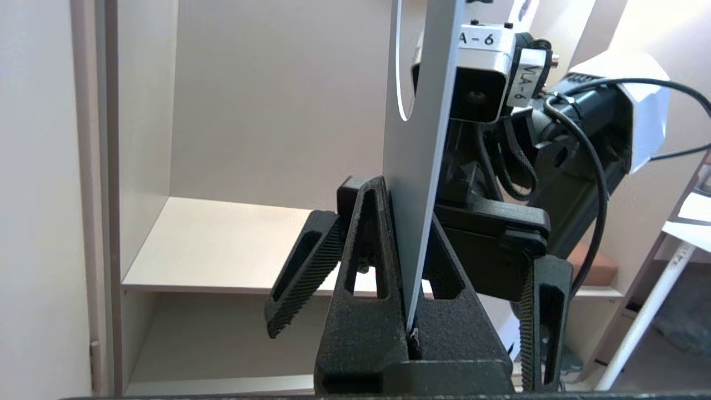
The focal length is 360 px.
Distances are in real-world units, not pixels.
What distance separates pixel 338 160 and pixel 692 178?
1.079 m

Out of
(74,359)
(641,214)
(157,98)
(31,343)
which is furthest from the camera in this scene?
(641,214)

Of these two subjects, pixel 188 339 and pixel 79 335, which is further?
pixel 188 339

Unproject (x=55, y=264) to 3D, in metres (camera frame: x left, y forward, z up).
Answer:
(0.442, 0.527, -0.090)

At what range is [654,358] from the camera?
4.760 ft

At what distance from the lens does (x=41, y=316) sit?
1.637 feet

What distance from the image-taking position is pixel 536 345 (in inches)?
5.57

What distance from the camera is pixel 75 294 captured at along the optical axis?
61.2 cm

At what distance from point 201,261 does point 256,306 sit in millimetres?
397

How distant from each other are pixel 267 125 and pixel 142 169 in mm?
451

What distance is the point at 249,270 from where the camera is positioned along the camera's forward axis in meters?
0.947

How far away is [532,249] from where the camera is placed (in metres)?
0.171

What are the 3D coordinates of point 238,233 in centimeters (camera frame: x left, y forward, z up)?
(35.8, 109.2, -9.1)

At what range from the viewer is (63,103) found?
519 millimetres

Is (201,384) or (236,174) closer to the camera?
(201,384)

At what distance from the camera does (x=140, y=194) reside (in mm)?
836

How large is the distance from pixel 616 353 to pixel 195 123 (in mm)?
1548
